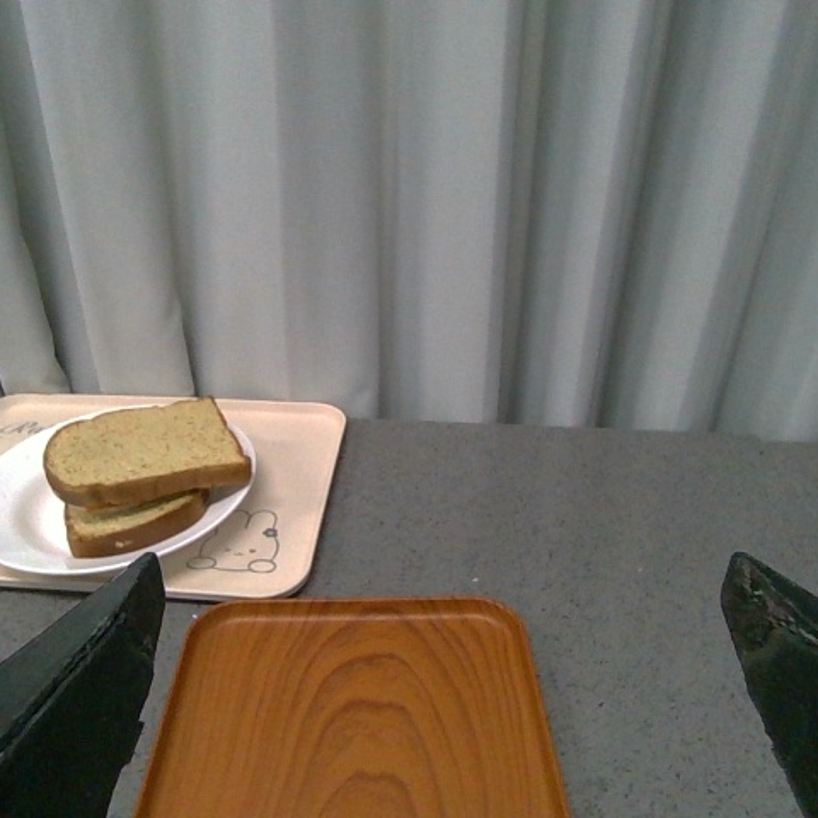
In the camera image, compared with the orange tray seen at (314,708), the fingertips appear higher.
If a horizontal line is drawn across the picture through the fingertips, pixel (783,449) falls above it.
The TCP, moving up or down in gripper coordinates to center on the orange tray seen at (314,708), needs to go 27.9 cm down.
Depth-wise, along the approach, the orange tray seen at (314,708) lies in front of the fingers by 18.3 cm.
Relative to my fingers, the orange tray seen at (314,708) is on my left.
